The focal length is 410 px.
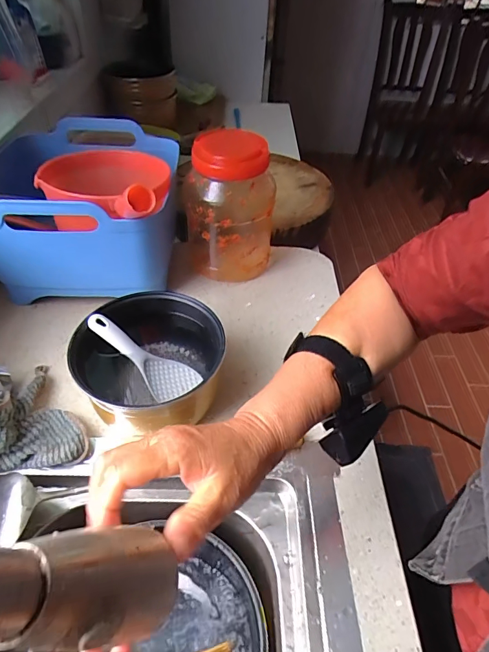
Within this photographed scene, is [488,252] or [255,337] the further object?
[255,337]

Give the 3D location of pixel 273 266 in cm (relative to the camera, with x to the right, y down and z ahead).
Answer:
(5.4, -11.2, 77.9)

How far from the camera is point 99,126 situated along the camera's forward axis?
774mm

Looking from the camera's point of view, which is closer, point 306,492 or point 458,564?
point 458,564

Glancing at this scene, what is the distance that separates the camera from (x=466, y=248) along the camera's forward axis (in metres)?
0.307

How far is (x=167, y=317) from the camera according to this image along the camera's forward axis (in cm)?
58.8

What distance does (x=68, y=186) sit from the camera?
699mm

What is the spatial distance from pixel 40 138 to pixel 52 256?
0.313m

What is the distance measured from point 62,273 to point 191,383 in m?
0.276

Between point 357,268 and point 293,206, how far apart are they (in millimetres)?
1582

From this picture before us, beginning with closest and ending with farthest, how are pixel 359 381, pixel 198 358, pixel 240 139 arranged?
pixel 359 381 < pixel 198 358 < pixel 240 139

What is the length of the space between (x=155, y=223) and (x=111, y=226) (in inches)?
2.44

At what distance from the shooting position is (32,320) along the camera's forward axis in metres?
0.667

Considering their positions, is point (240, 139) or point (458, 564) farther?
point (240, 139)

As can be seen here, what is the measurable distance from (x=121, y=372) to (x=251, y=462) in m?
0.315

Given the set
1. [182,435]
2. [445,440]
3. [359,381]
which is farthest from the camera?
[445,440]

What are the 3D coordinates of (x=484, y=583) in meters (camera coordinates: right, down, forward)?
(0.168, 0.180, 0.289)

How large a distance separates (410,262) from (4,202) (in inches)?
19.69

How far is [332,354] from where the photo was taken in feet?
1.158

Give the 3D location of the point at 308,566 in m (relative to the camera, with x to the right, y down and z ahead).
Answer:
(0.066, 0.249, 0.428)

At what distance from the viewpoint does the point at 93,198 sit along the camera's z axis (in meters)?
0.561

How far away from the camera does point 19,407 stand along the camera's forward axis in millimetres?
518

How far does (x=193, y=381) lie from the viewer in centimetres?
53.8
